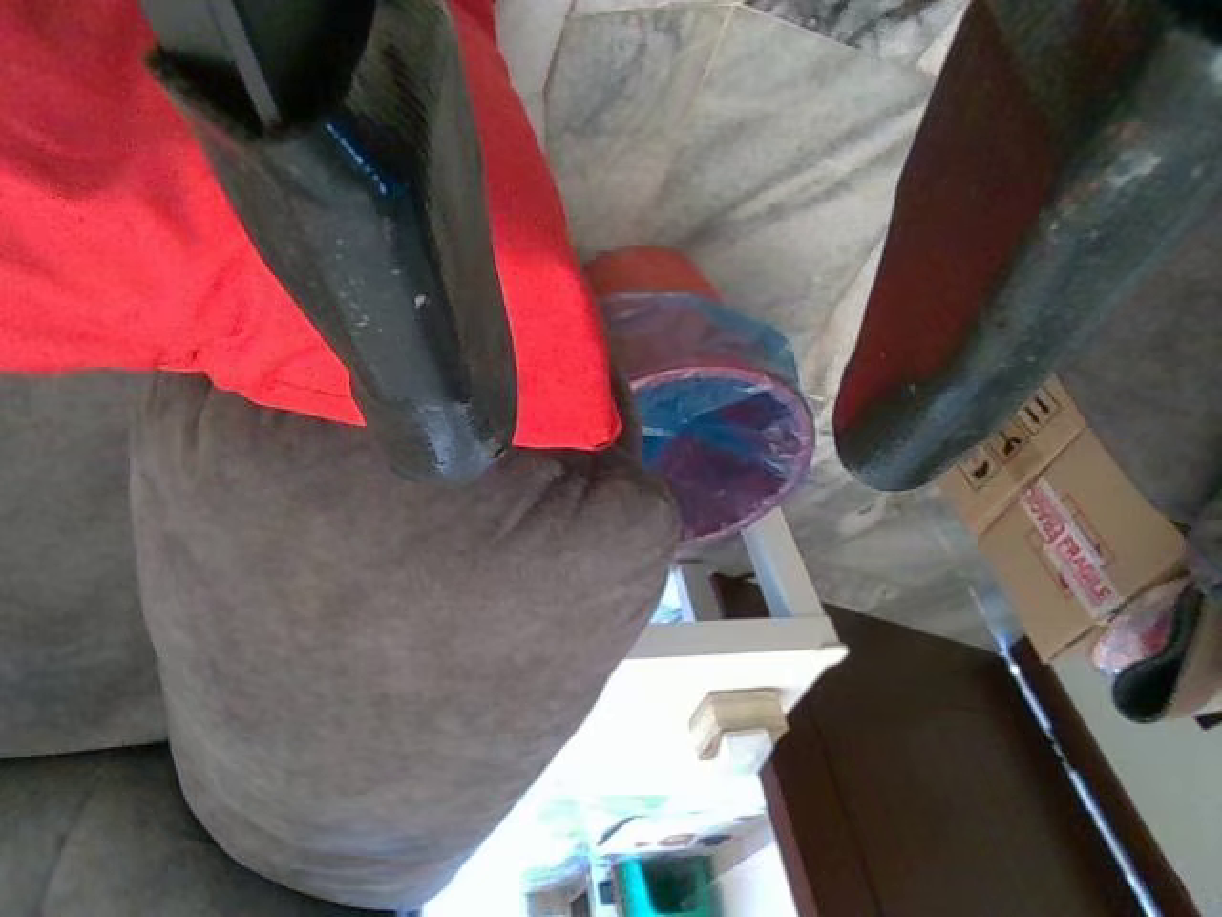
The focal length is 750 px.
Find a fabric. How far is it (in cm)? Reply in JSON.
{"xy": [384, 648], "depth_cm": 34.7}
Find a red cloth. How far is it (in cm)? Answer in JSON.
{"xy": [128, 262], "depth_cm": 24.8}
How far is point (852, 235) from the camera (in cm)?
88.9
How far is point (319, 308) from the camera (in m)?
0.062
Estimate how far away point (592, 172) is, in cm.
78.4
